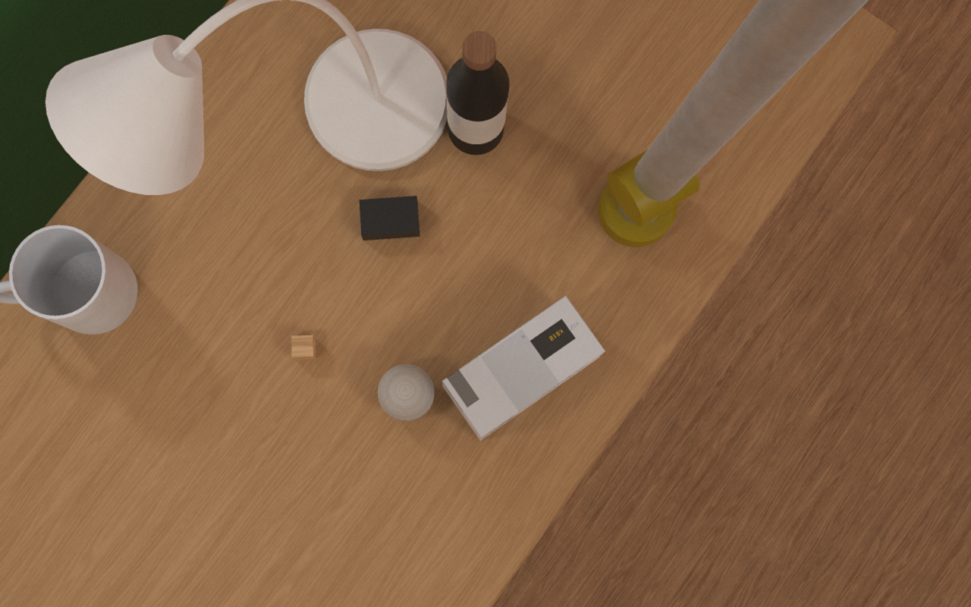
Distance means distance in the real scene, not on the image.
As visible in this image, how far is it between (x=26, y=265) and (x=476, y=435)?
471mm

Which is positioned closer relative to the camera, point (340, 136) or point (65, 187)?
point (340, 136)

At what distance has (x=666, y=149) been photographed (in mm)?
957

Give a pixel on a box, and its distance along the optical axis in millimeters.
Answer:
(523, 367), 1138 millimeters

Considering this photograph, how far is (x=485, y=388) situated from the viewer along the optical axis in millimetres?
1134

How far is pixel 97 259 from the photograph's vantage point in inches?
47.87

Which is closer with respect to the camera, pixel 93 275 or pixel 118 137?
pixel 118 137

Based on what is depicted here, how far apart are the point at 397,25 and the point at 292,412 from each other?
1.404 ft

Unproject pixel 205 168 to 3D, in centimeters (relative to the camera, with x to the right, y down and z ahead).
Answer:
(-29.4, -14.2, 123.7)

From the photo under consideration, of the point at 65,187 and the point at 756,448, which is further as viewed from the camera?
the point at 756,448

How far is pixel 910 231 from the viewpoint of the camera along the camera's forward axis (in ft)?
6.92

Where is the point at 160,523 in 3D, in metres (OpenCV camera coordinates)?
(-0.326, 0.221, 1.180)

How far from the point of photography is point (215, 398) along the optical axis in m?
1.20

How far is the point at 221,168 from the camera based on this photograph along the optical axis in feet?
4.06

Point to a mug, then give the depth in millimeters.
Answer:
(70,281), 1212 millimeters

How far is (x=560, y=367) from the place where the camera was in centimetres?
113.9

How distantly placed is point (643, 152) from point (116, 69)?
1.591ft

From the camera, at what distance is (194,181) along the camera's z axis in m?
1.24

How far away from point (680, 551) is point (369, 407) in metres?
0.98
